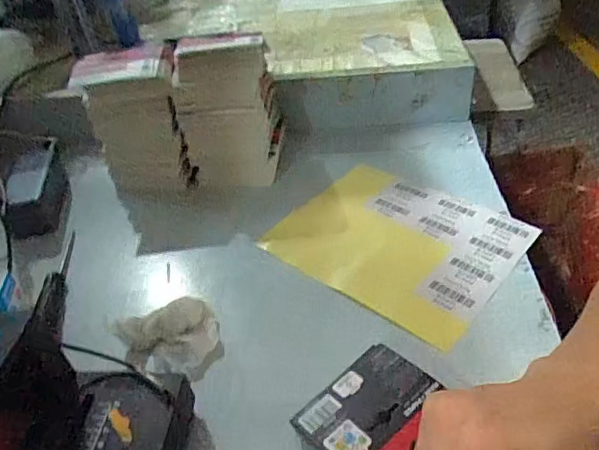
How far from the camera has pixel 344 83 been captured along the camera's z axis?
0.695 m

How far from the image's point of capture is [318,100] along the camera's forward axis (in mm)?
717

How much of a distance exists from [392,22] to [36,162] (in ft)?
2.011

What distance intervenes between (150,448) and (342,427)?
13.8cm

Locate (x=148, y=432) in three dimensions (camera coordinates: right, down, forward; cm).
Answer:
(-10.9, 15.0, 36.3)

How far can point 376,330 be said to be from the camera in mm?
451

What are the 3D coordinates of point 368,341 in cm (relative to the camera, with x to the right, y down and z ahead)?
(6.1, 10.4, 44.5)

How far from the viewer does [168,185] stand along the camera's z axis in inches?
25.36

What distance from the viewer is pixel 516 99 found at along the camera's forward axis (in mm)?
1079

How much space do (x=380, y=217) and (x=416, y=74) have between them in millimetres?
241

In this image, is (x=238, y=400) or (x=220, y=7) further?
(x=220, y=7)

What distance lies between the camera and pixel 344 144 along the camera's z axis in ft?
2.458

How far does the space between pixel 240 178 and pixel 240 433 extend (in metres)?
0.338

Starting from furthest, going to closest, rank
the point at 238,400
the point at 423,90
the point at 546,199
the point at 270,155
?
the point at 546,199 > the point at 423,90 > the point at 270,155 > the point at 238,400

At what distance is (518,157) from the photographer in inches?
32.96

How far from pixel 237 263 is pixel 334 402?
0.198 m

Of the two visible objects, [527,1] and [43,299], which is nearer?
[43,299]

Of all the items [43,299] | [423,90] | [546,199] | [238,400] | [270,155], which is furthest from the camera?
[546,199]

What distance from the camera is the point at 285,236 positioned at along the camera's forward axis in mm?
557

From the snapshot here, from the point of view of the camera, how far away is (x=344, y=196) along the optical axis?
61.7 centimetres

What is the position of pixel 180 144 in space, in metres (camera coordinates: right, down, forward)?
(-0.148, -0.101, 0.623)

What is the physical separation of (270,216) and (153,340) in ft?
0.841

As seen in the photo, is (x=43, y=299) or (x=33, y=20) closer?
(x=43, y=299)
